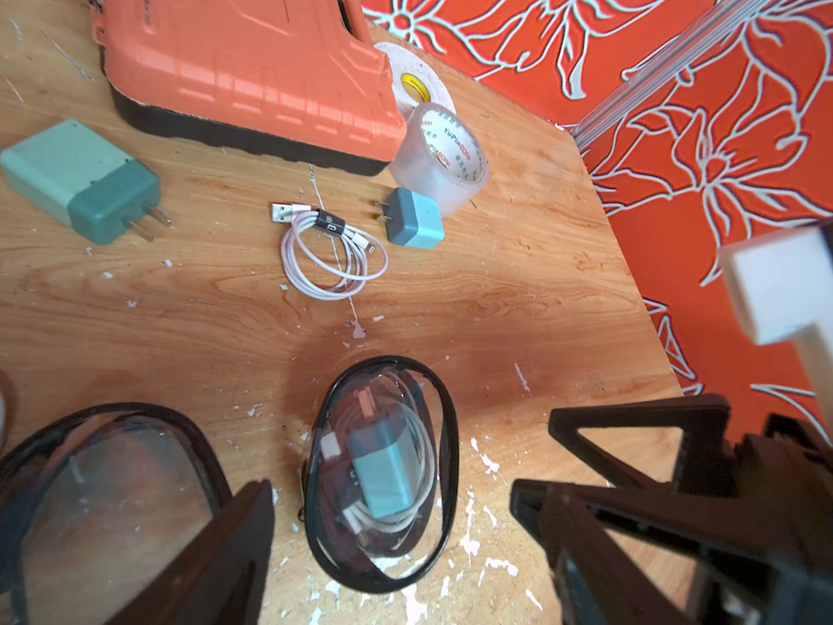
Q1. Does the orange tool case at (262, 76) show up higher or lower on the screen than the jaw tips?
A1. The orange tool case at (262, 76) is higher in the image.

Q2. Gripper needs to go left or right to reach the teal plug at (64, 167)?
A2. I'd say left.

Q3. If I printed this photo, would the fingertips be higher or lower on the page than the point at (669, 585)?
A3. In the photo, the fingertips appear higher than the point at (669, 585).

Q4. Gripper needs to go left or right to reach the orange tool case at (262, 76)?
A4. I'd say left.

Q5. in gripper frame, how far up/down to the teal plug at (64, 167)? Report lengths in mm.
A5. It's 67mm up.

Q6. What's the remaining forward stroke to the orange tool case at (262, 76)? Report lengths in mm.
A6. About 184mm.

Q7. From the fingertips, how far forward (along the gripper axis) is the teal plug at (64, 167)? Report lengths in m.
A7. Close to 0.110m.

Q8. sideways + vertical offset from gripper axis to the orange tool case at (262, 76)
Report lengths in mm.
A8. Go 91mm to the left and 106mm up.

